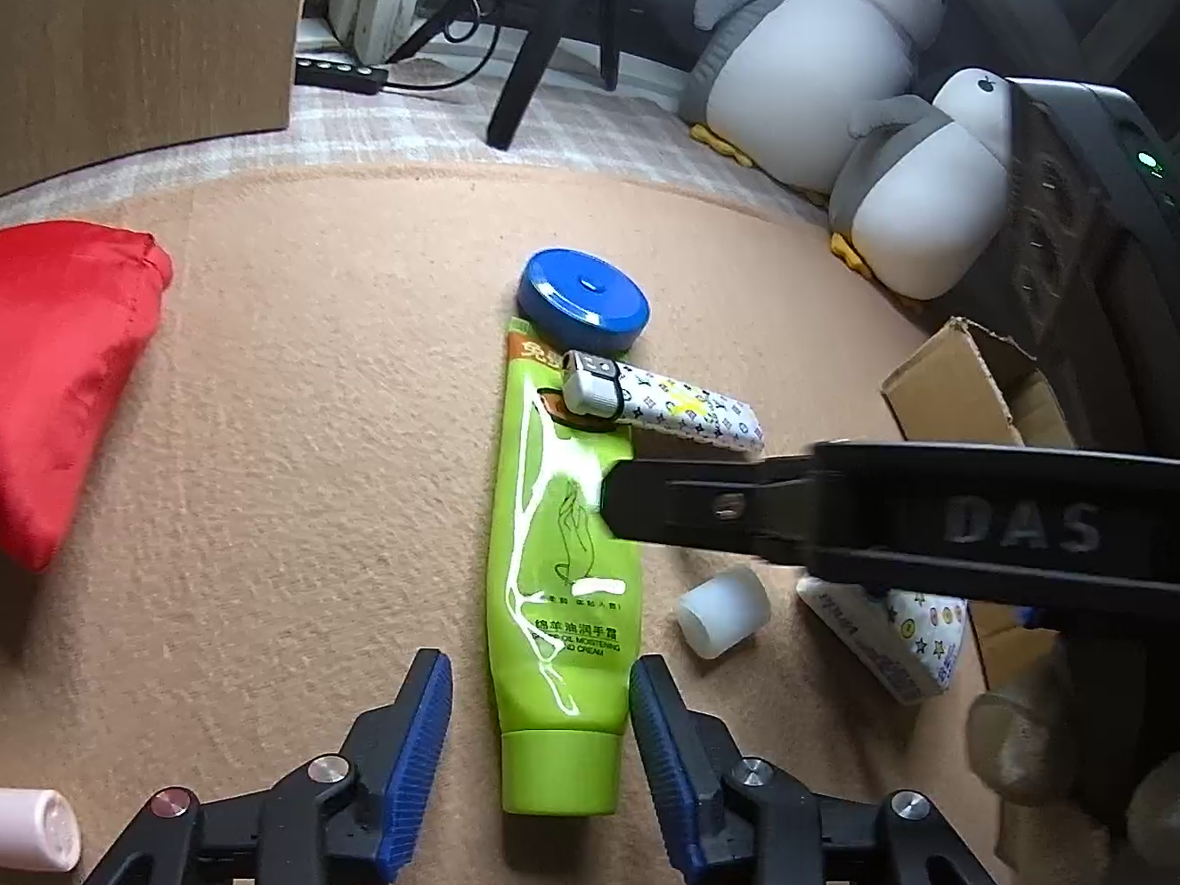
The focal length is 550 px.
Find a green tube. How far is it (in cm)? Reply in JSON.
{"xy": [564, 587], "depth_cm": 13.7}
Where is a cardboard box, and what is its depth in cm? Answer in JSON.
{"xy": [970, 385], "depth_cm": 20.2}
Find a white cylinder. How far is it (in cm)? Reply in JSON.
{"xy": [722, 611], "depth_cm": 15.4}
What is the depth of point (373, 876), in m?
0.065
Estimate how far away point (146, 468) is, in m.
0.127
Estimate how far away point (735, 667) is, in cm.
16.2
